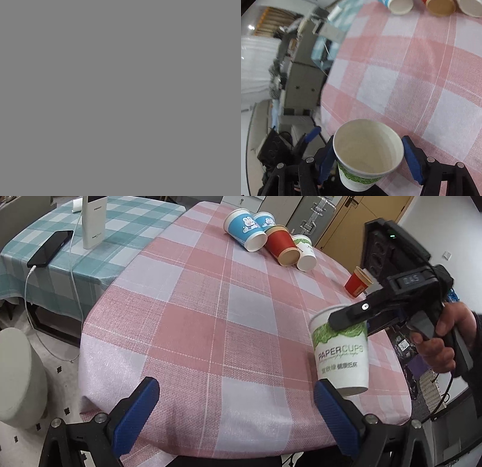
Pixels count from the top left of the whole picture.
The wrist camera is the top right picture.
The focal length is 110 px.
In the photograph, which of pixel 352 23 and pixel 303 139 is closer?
pixel 303 139

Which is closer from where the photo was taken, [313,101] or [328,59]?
[328,59]

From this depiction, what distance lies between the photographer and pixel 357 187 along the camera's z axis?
0.336ft

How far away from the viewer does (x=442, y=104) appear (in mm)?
122

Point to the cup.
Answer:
(368,153)

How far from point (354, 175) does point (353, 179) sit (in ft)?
0.050

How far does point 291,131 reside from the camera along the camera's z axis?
46.13 inches

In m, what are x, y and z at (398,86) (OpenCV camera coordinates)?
(0.060, -0.020, 0.174)

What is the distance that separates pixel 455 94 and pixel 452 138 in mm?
61

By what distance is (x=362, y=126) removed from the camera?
0.124 m

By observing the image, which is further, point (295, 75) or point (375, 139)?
point (295, 75)

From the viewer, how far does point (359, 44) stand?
258 millimetres

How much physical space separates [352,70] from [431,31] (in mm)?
195

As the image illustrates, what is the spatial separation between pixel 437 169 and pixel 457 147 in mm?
87

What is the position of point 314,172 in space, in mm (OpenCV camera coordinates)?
(-36, 52, 62)

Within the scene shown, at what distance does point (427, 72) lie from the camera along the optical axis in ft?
0.469

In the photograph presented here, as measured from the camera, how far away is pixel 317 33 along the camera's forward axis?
0.421 meters

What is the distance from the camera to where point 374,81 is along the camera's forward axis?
210mm
